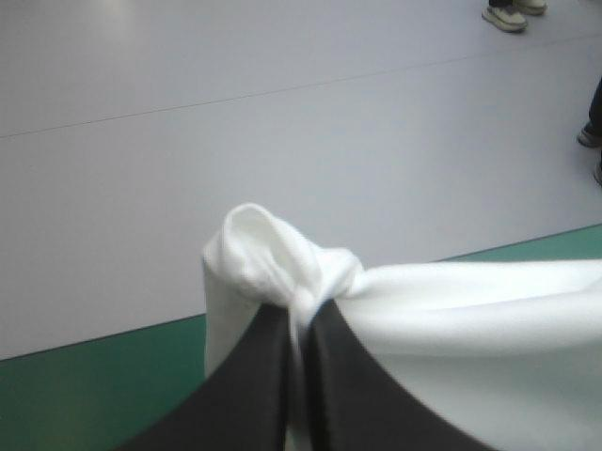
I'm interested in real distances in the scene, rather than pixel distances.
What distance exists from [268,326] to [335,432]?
3.6cm

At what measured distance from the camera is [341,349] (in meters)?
0.087

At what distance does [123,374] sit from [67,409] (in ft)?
0.187

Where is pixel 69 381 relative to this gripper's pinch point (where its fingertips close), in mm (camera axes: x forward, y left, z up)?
(356, 232, -150)

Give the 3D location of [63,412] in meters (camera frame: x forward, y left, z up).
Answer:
(0.453, 0.225, -0.203)

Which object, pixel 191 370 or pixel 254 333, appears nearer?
pixel 254 333

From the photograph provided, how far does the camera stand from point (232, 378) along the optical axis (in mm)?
78

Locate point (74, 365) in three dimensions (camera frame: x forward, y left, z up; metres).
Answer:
(0.487, 0.230, -0.170)

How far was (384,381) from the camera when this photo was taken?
0.253ft

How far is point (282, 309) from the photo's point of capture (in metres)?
0.104

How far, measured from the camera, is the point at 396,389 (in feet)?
0.245

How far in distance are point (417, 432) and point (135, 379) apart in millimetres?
474

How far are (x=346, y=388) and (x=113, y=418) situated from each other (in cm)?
45.1

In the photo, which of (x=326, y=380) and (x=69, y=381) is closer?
(x=326, y=380)

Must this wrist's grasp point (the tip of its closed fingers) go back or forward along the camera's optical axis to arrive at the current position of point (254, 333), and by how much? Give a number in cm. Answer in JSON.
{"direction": "back", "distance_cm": 2.7}

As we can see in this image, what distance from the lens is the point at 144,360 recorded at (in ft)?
1.603

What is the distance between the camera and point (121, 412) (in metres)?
0.451

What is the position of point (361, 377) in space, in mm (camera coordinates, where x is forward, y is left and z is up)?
(78, -11, -29)

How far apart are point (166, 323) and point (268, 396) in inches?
19.11

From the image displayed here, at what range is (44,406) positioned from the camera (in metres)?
0.458

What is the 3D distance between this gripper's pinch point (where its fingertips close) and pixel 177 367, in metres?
0.407

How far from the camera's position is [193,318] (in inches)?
20.66

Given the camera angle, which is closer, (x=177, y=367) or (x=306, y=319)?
(x=306, y=319)

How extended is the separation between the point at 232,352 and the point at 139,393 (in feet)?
1.425
